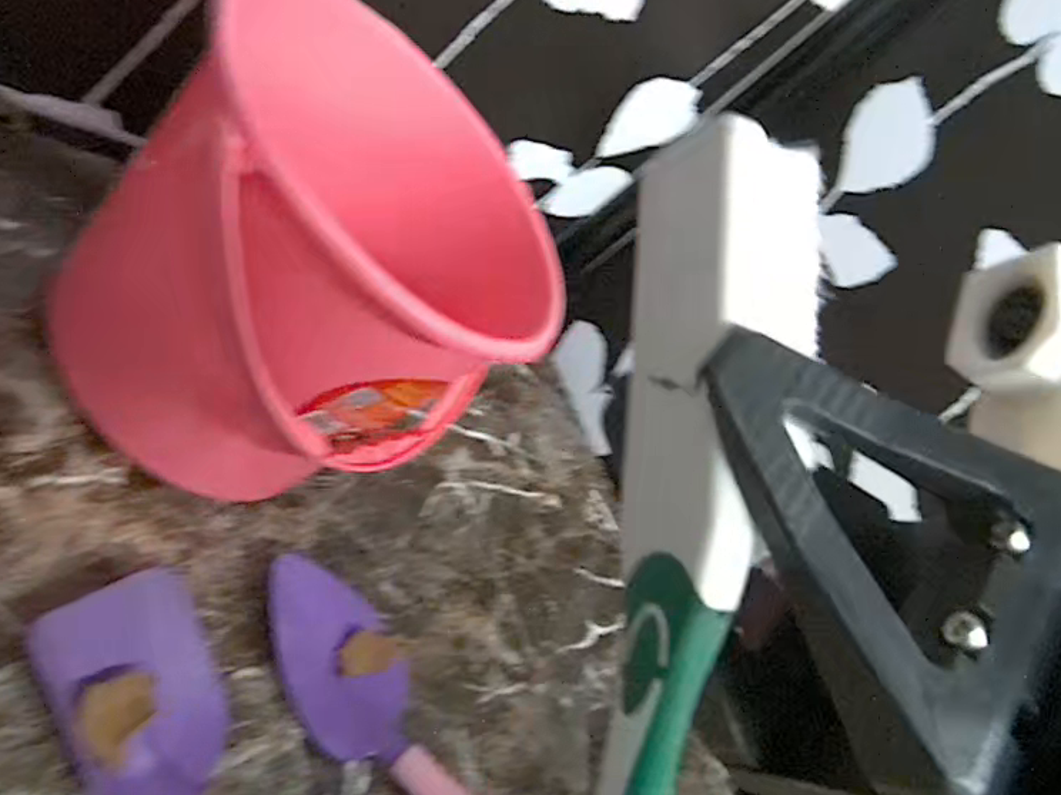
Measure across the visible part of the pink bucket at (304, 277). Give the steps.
True size: about 24.4 cm
Edges: (200, 493), (438, 69)
Size in pixels = sqrt((438 - 200)^2 + (493 - 69)^2) = 486 px
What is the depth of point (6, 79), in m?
0.540
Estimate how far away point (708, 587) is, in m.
0.168
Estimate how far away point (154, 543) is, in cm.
45.0
